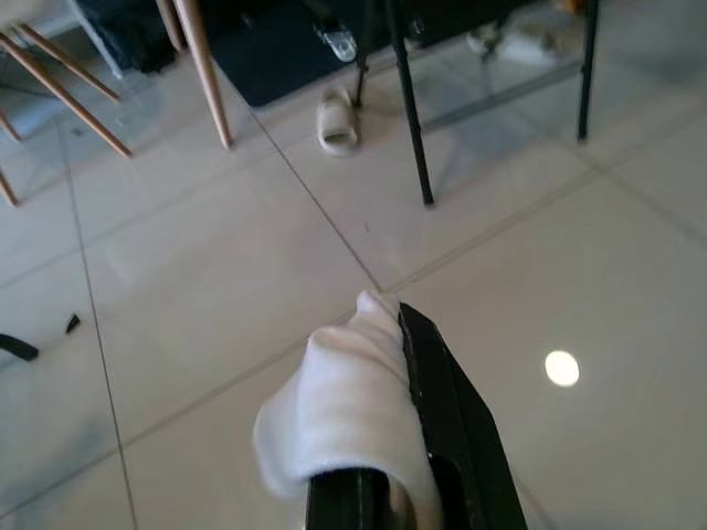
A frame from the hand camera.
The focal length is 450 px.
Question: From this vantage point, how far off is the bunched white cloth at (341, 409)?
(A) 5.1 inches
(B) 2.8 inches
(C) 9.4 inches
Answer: B

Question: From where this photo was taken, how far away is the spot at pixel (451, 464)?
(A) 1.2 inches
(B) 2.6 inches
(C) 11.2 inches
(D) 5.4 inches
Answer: B

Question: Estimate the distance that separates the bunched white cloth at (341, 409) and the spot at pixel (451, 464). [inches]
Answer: 0.7 inches

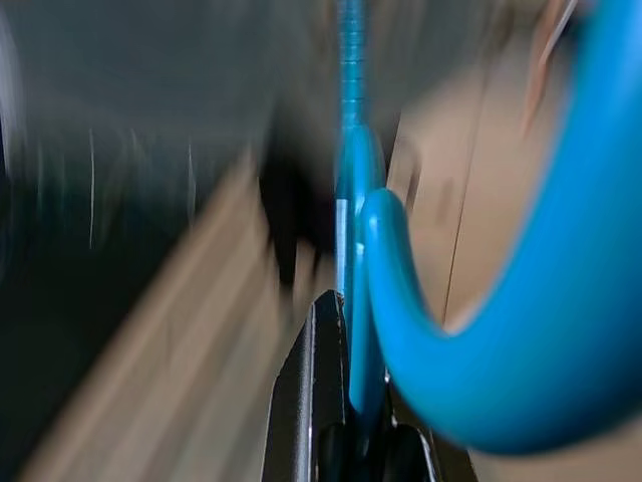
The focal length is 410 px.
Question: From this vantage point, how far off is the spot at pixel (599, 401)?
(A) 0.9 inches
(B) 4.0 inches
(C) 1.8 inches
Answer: C

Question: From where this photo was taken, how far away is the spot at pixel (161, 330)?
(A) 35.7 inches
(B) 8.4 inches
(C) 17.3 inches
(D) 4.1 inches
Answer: A

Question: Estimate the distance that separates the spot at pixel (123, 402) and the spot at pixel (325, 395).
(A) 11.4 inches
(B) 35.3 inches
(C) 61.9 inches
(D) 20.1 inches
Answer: B

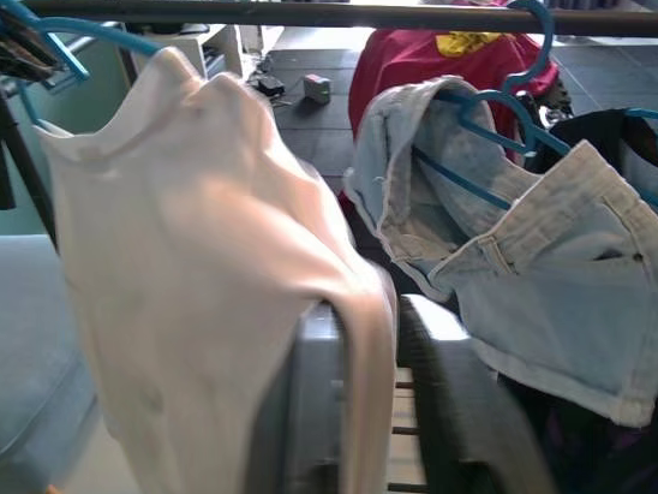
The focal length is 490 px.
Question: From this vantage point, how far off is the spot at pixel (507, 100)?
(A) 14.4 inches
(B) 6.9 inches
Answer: A

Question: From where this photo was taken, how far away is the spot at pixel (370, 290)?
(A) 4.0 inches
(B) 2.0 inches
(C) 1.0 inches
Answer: A

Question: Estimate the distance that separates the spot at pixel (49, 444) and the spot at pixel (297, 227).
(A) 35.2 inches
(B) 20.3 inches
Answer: A

